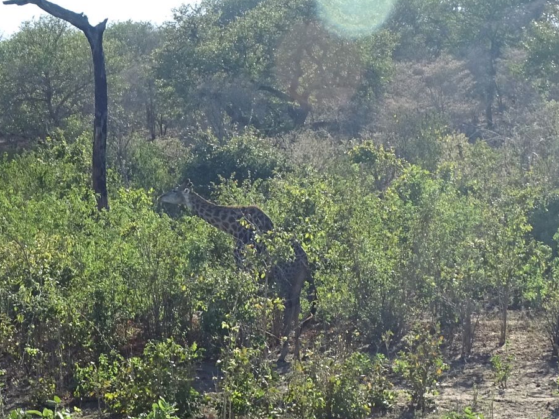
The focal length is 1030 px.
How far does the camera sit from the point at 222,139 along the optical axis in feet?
84.9

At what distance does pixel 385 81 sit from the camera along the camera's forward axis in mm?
32435

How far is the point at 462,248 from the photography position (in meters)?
11.7

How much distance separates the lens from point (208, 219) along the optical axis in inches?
527

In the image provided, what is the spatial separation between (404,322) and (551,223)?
301 inches

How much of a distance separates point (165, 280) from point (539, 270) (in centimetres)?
467

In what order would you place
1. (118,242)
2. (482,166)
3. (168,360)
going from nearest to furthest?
(168,360) < (118,242) < (482,166)

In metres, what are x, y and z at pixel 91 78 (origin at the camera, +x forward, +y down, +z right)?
(29.51, -3.81, -5.48)

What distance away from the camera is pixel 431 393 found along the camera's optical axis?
924 cm

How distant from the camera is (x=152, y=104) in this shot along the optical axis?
3068cm

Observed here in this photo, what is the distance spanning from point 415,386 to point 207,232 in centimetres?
411

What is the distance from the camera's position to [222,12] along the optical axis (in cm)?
4160

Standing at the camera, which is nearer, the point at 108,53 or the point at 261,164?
the point at 261,164

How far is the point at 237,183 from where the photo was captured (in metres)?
21.0

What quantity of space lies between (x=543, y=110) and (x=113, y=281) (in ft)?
68.7

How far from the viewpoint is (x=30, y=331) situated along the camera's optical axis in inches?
377

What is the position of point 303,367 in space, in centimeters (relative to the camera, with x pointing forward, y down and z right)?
(864, 132, 19)

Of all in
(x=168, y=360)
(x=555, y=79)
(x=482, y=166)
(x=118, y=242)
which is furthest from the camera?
(x=555, y=79)

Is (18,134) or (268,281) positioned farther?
(18,134)

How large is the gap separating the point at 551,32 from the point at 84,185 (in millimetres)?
15998

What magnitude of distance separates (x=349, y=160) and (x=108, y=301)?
12737mm

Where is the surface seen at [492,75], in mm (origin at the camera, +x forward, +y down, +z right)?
(37201, -4776, 7562)

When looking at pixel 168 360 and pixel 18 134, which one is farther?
pixel 18 134
